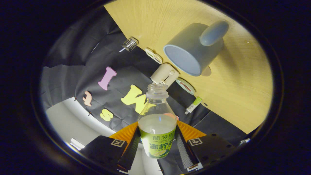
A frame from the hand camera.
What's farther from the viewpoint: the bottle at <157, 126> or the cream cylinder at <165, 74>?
cream cylinder
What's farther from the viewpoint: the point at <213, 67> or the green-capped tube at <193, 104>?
green-capped tube at <193, 104>
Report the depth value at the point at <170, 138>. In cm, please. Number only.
10.3
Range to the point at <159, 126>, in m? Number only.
0.097
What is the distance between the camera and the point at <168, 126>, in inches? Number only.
3.9
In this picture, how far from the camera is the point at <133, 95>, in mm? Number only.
819
